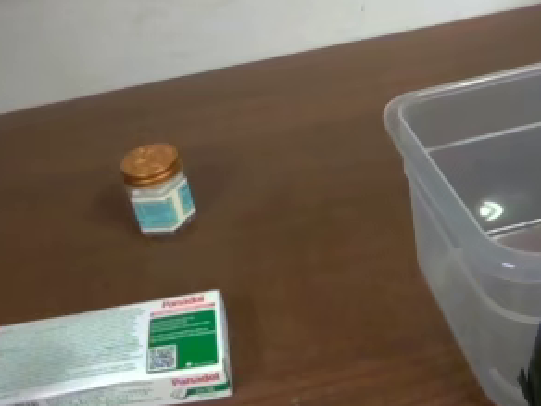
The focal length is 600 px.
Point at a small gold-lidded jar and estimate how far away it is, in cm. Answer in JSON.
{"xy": [154, 175], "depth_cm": 38.7}
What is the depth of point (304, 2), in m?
0.610
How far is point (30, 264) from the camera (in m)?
0.409
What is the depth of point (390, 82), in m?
0.537
